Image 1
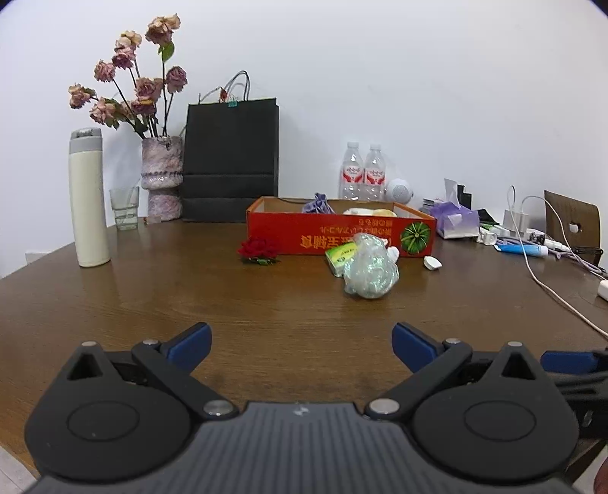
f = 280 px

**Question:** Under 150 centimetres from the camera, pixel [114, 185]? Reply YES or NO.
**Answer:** YES

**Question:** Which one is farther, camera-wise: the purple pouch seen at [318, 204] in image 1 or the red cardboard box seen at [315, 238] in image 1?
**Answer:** purple pouch

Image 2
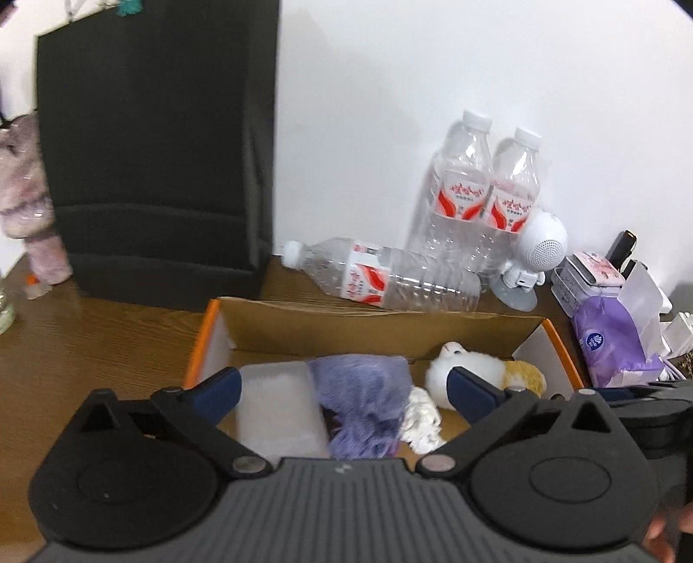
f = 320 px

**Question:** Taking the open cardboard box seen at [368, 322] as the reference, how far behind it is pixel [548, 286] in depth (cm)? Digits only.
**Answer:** 18

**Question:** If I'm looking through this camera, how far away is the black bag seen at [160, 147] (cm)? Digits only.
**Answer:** 21

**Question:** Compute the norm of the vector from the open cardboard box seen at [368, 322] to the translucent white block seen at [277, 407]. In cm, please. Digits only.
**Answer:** 11

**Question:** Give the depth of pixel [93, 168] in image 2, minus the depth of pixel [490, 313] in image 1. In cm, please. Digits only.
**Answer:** -6

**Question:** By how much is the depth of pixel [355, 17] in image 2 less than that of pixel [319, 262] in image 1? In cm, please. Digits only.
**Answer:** 21

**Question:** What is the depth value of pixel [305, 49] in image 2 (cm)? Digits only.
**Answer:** 26

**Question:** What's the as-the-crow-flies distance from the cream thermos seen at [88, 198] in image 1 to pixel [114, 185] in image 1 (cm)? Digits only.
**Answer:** 57

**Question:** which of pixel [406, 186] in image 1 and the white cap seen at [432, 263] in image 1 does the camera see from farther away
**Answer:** pixel [406, 186] in image 1

